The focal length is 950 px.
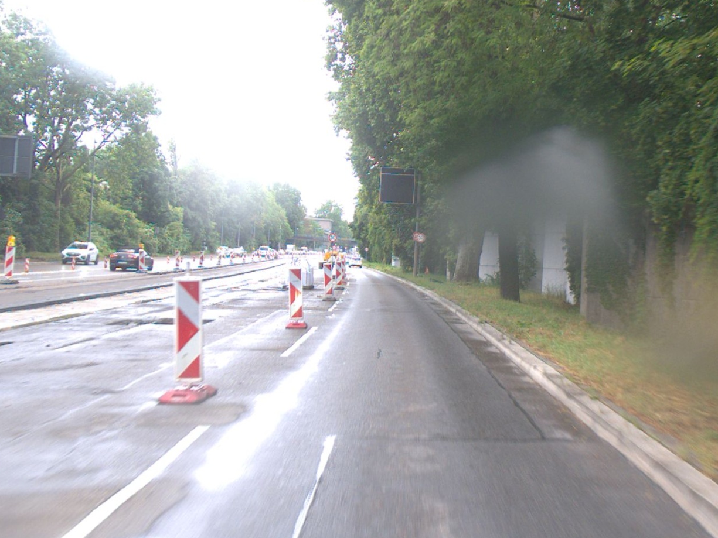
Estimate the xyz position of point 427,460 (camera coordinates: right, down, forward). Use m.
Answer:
(0.52, 1.38, 7.17)

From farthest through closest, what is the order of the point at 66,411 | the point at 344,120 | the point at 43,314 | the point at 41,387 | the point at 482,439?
the point at 344,120 → the point at 43,314 → the point at 41,387 → the point at 66,411 → the point at 482,439

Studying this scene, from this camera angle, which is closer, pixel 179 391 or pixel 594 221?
pixel 179 391

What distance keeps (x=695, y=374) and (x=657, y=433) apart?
4440 millimetres

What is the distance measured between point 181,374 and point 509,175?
22767 mm

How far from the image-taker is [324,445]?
7687 millimetres

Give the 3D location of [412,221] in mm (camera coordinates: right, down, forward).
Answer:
(3867, -3244, 67501)

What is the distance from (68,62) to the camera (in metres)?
67.4

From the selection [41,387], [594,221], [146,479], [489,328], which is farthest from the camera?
[594,221]

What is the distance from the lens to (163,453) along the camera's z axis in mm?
7392

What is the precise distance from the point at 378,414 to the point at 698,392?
11.0 feet

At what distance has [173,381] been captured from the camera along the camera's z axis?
33.8 ft

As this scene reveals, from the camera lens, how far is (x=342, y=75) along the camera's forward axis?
218ft

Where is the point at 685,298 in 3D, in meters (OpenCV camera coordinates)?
(6.98, 0.61, 19.80)

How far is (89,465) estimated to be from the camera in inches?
272

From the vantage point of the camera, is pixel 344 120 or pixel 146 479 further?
pixel 344 120

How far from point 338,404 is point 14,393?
12.0 ft

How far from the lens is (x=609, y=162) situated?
758 inches

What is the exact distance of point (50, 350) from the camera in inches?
602

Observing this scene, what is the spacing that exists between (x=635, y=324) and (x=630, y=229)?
8.29ft

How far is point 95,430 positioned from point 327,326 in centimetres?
1240

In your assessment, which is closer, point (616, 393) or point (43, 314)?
point (616, 393)

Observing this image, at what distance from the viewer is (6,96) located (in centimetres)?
6797
